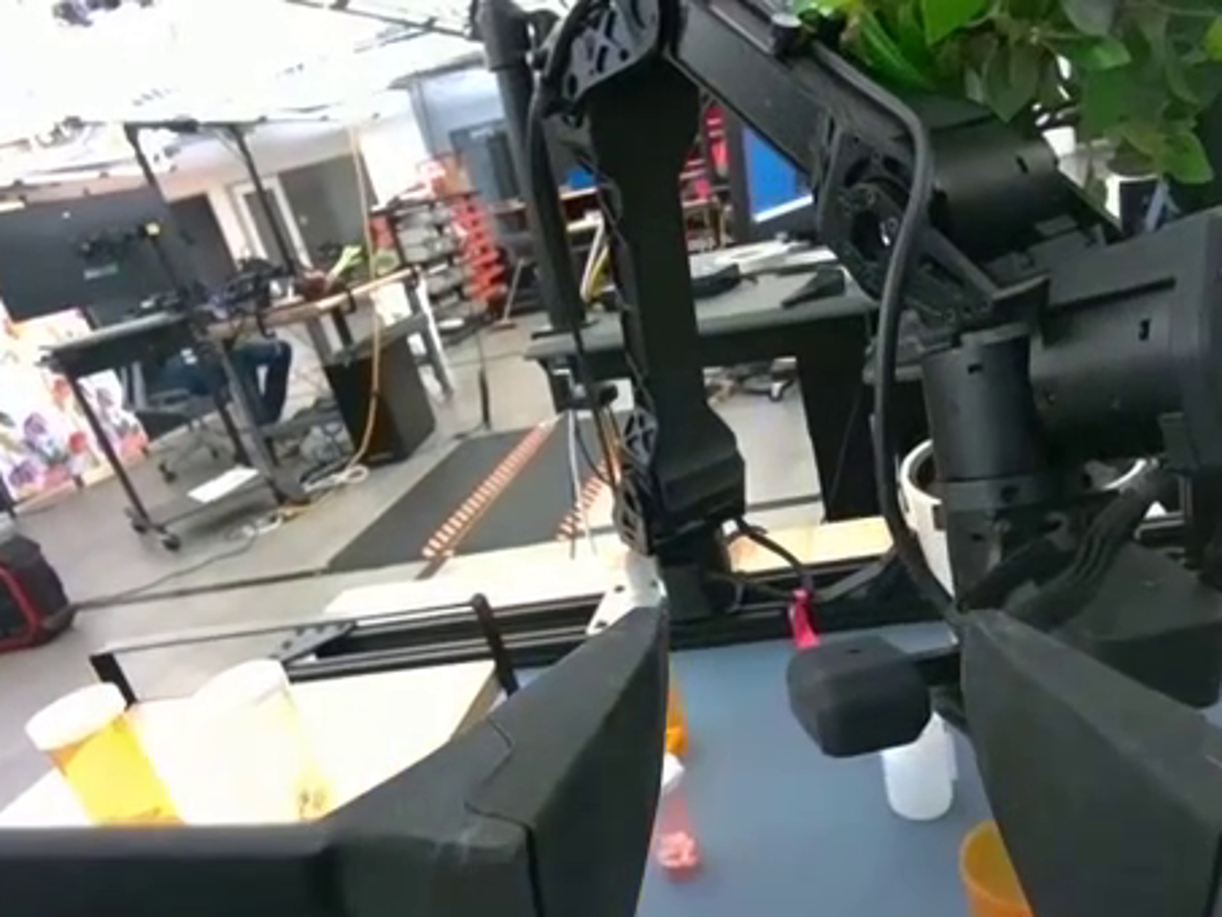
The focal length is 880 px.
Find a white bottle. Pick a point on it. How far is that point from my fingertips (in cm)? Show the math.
Where the fingertips would meet: at (820, 646), depth ≈ 11.0 cm
White bottle: at (921, 767), depth ≈ 43.2 cm
Ahead = object depth - fingertip depth = 43.2 - 11.0 = 32.2 cm
Right of the fingertips ≈ 8.0 cm
Down from the fingertips ≈ 11.6 cm
Total distance = √(ahead² + right² + down²) = √(32.2² + 8.0² + 11.6²) = 35.1 cm
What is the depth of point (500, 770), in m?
0.065
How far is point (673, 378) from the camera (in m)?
0.560
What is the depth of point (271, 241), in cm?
443.6
